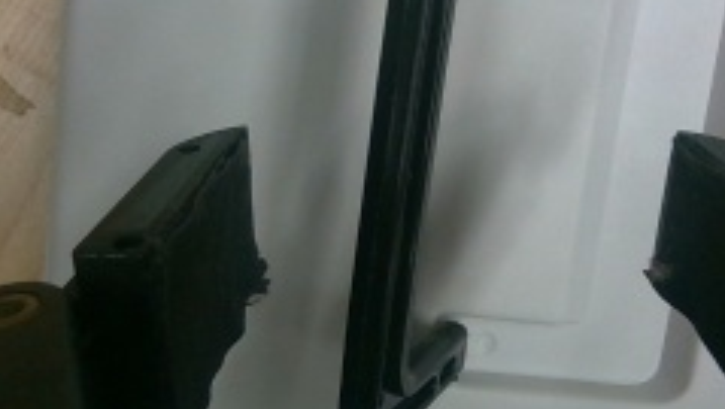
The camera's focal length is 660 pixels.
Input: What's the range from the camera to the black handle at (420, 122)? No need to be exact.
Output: 101 millimetres
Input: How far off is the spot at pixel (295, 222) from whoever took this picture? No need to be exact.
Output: 149 millimetres
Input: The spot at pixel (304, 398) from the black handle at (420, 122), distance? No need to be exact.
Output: 83 millimetres
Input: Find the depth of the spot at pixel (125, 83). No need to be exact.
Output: 142 millimetres
